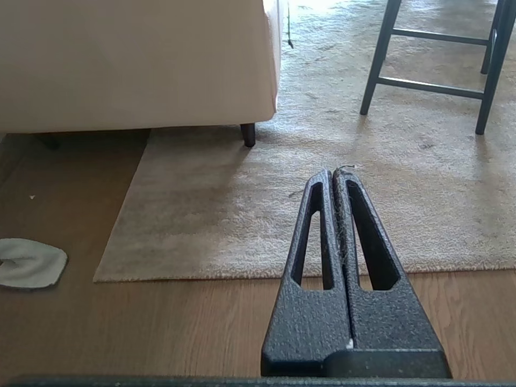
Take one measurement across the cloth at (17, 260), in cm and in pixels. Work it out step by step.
Real size ≈ 11.7 cm
Edges: (14, 287), (20, 238)
Size in pixels = √((20 − 14)² + (287 − 238)²) = 49 px
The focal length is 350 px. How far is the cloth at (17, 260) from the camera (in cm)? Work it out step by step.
Distance = focal length × real size / size in pixels = 350 × 11.7 / 49 = 83.6 cm
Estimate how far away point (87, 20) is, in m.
0.724
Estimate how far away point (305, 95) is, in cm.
125.0
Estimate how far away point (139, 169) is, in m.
1.047
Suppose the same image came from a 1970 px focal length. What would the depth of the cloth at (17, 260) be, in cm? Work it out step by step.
Distance = focal length × real size / size in pixels = 1970 × 11.7 / 49 = 470.4 cm
